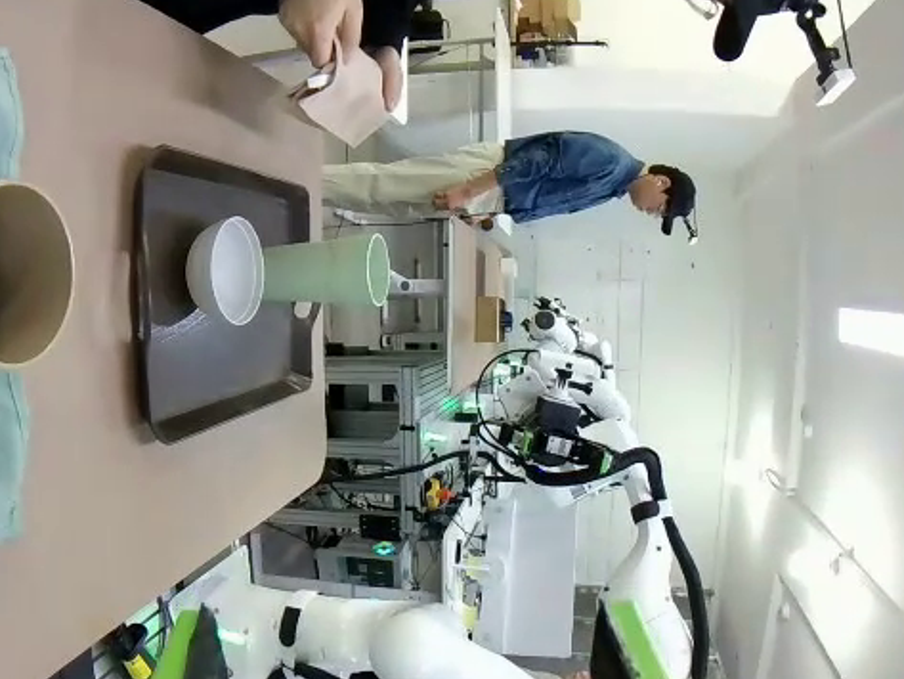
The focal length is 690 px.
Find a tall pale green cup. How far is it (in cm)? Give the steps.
Position in the image: (341, 270)
Edges: (325, 302), (328, 239)
Size in pixels = √((328 − 325)² + (302 − 239)²) = 63 px
Real size ≈ 7.5 cm
Depth = focal length × real size / size in pixels = 690 × 7.5 / 63 = 82.1 cm
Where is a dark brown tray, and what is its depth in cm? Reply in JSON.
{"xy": [209, 373], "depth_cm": 74.5}
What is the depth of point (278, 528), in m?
2.897
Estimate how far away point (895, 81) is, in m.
2.451
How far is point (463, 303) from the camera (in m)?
2.490
